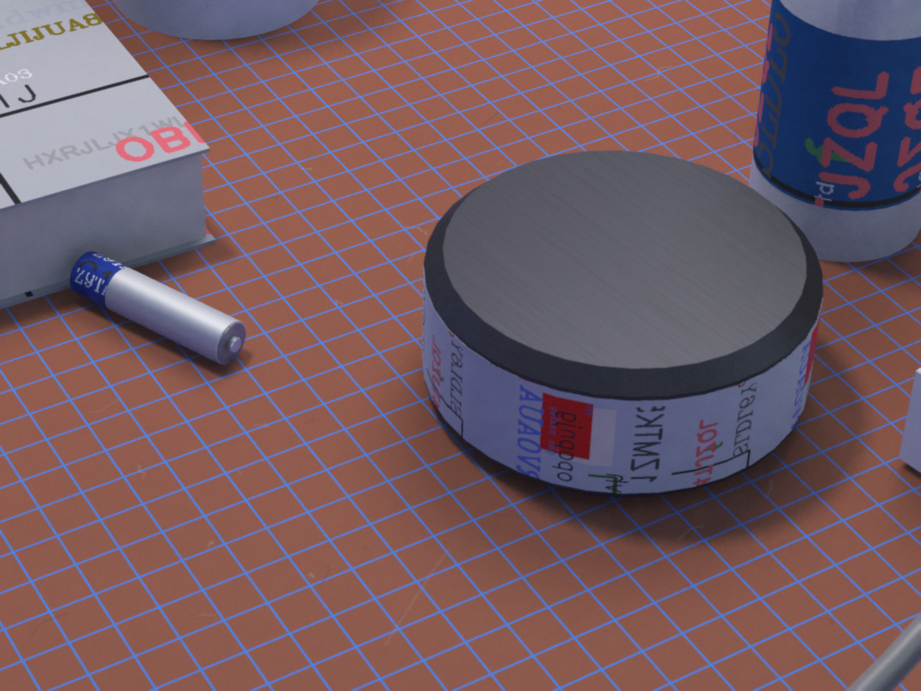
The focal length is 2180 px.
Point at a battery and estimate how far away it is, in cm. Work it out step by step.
Location: (158, 307)
Edge pixels: (147, 327), (167, 286)
Size in pixels = √((167 − 147)² + (327 − 286)²) = 46 px
Physical size ≈ 1.0 cm
Distance = focal length × physical size / size in pixels = 2180 × 1.0 / 46 = 47.4 cm
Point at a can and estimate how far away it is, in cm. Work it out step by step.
Location: (619, 322)
Edge pixels: (423, 321), (818, 326)
Size in pixels = √((818 − 423)² + (326 − 321)²) = 395 px
Physical size ≈ 8.2 cm
Distance = focal length × physical size / size in pixels = 2180 × 8.2 / 395 = 45.3 cm
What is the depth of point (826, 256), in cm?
51.9
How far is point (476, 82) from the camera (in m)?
0.578
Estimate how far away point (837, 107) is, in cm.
49.3
